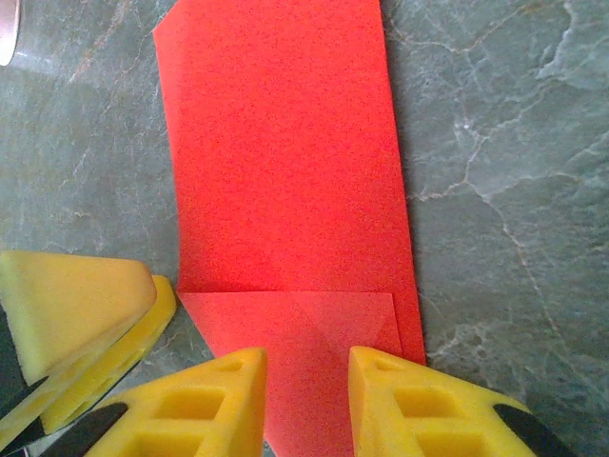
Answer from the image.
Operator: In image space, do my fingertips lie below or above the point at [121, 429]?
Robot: The fingertips appear above the point at [121, 429] in the frame.
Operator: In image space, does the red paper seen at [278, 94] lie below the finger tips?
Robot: No.
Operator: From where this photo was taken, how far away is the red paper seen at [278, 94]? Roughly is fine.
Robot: 11 centimetres.
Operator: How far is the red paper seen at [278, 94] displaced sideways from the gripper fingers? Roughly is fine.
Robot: Left 1 centimetre.
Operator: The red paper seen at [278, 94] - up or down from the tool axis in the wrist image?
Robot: Up.
